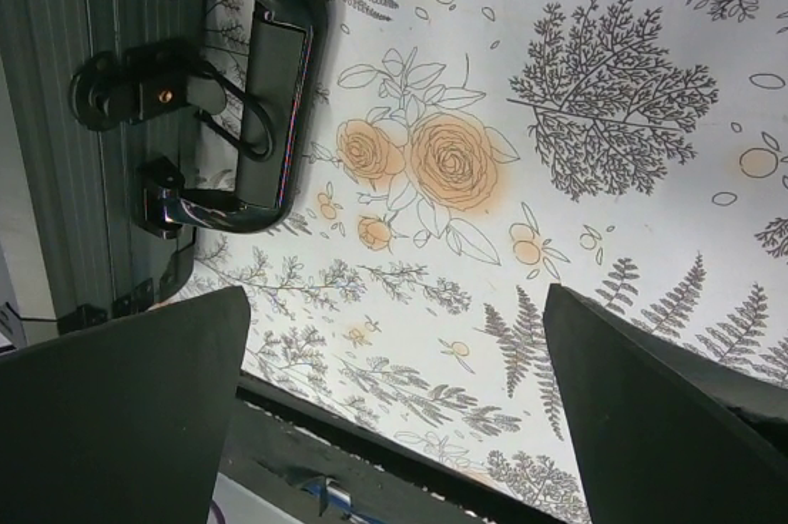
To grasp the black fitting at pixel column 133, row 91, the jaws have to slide left.
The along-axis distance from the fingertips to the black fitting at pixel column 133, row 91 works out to ten centimetres.
